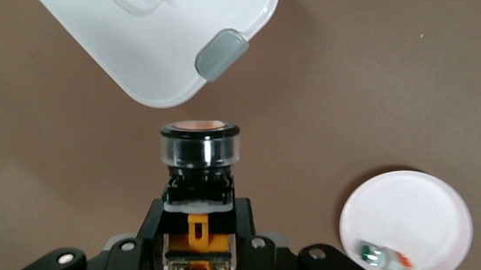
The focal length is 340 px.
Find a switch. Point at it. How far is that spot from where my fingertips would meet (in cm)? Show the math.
Where the fingertips would meet: pixel (200, 216), depth ≈ 16.4 cm
Switch: pixel (200, 144), depth ≈ 13.1 cm
Ahead = object depth - fingertip depth = 13.1 - 16.4 = -3.3 cm
Right of the fingertips ≈ 0.2 cm
Down from the fingertips ≈ -4.0 cm
Straight-line distance = √(ahead² + right² + down²) = √((-3.3)² + 0.2² + (-4.0)²) = 5.2 cm
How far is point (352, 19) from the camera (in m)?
0.513
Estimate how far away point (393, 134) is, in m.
0.519
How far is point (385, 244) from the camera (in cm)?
53.5
